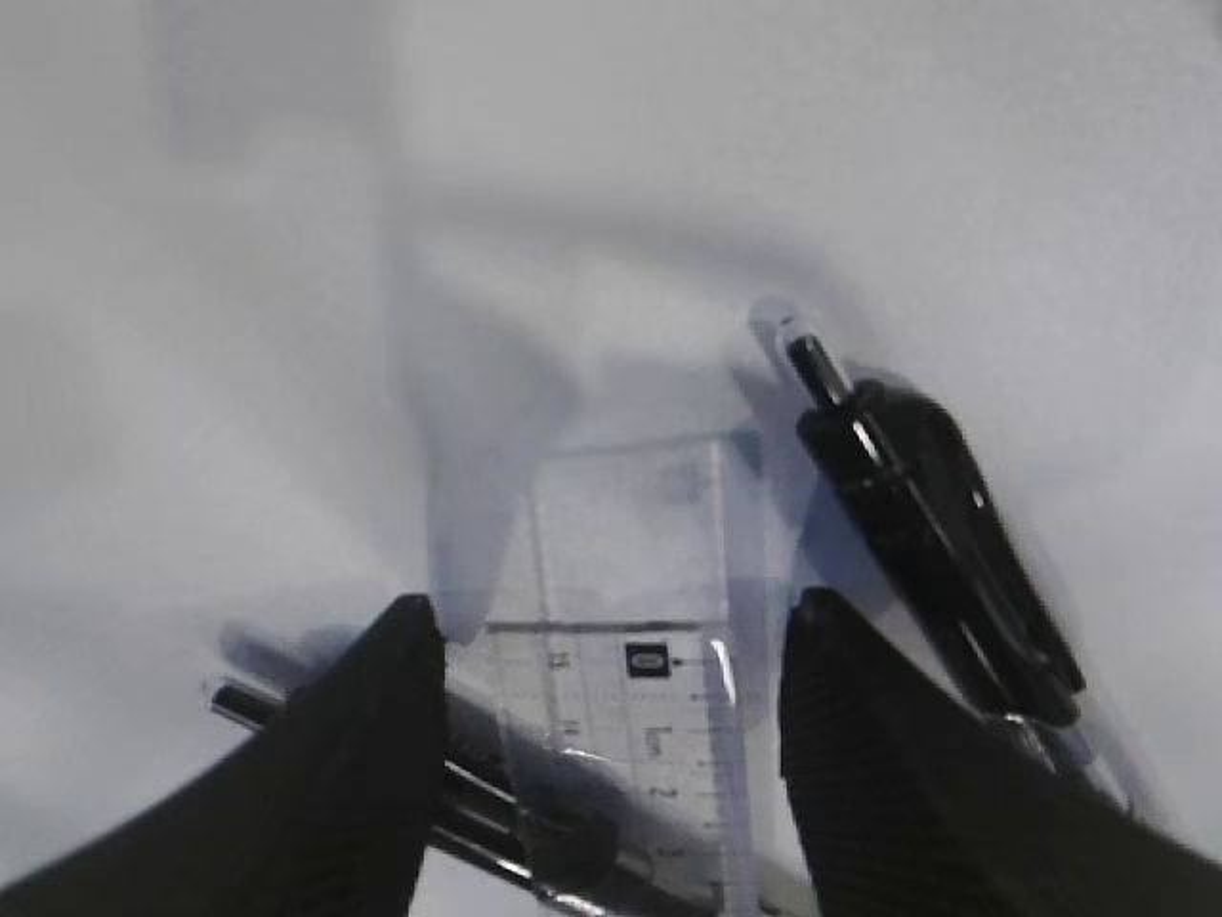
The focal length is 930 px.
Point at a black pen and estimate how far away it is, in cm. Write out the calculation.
Pixel: (888, 447)
Edge pixels: (902, 597), (1005, 532)
Size in pixels = sqrt((1005 - 902)^2 + (597 - 532)^2) = 122 px
Actual size: about 1.4 cm
Depth = focal length * actual size / size in pixels = 930 * 1.4 / 122 = 10.7 cm
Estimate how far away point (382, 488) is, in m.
0.123
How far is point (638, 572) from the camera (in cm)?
12.4
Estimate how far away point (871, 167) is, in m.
0.104
